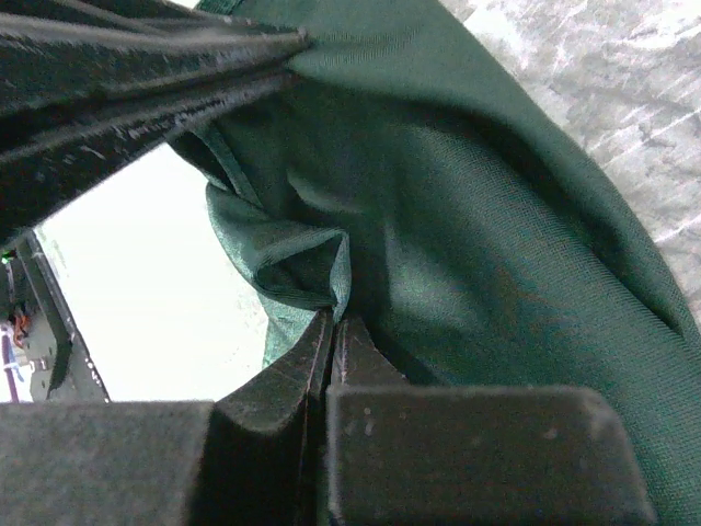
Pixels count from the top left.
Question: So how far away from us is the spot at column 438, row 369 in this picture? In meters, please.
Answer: approximately 0.138 meters

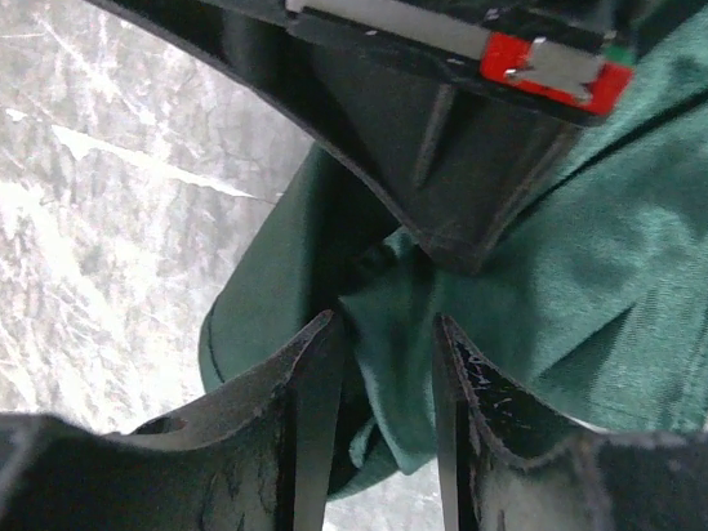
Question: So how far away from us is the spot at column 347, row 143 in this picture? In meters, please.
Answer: approximately 0.126 meters

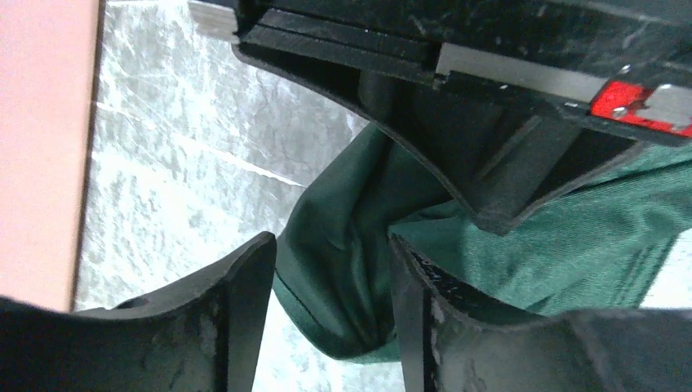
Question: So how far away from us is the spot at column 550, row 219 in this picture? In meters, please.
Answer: approximately 0.140 meters

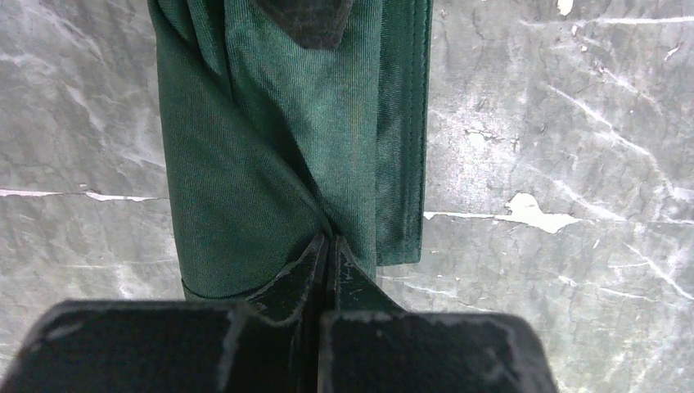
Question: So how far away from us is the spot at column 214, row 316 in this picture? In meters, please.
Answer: approximately 0.033 meters

